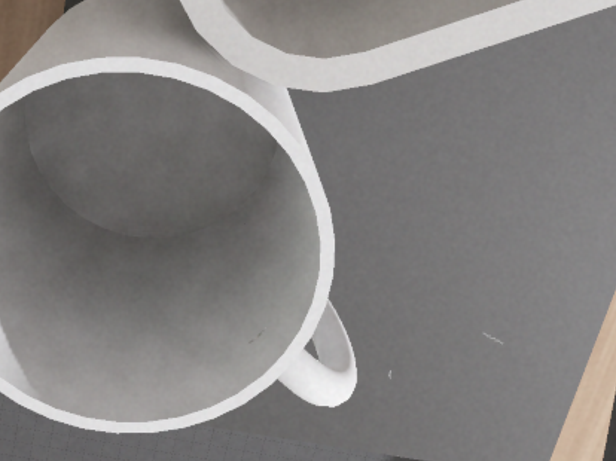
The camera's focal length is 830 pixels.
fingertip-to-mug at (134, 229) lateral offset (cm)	left 3.3
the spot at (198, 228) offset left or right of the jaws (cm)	left 1.2
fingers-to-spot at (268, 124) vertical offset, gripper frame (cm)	up 1.7
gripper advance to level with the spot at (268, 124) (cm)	6.8
